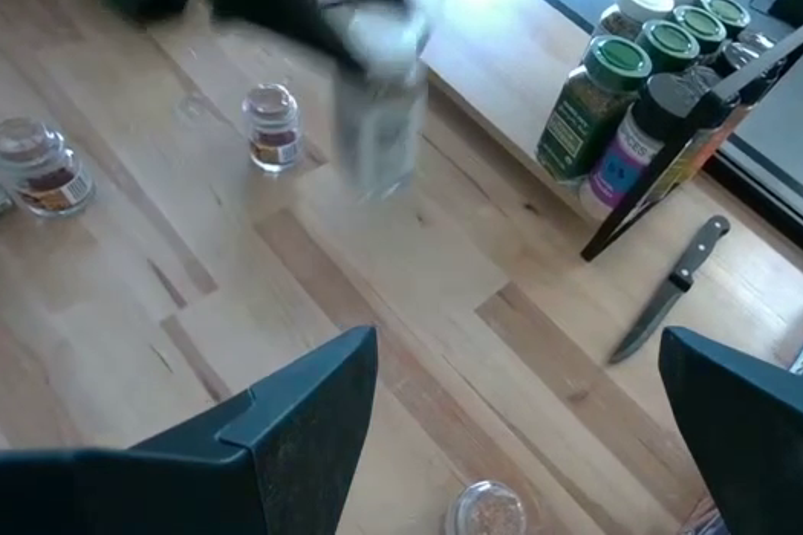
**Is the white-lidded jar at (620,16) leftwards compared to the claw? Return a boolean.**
false

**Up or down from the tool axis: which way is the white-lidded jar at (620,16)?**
up

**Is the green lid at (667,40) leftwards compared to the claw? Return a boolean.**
false

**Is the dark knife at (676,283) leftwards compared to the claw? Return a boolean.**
false

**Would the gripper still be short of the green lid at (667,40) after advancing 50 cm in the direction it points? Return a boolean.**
false

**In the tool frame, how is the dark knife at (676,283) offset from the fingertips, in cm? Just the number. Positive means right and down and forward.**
[16.4, 11.3, 30.0]

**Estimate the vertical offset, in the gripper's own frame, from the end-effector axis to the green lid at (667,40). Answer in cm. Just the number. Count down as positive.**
-8.0

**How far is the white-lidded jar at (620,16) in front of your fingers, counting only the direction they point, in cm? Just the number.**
34.2

